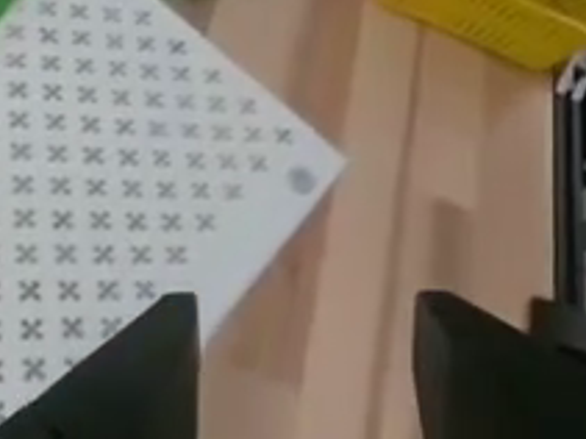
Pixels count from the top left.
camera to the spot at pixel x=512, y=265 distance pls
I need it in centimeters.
51.7 cm
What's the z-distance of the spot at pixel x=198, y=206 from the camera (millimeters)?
282 mm
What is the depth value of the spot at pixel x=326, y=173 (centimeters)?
31.0 cm
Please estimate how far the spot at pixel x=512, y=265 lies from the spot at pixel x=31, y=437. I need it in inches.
18.6 in
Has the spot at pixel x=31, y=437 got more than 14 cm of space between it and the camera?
no
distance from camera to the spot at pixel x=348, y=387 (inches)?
17.3 in
